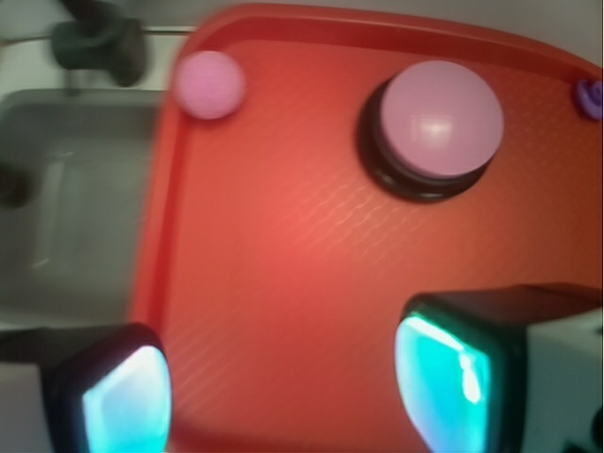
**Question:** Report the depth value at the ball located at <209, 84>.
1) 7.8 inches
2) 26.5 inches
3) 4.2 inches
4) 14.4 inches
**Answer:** 1) 7.8 inches

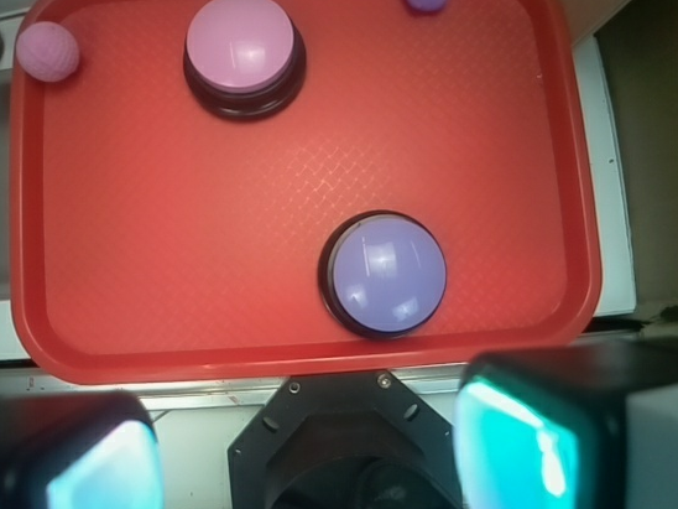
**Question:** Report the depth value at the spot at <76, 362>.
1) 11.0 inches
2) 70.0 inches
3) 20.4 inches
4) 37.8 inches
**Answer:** 1) 11.0 inches

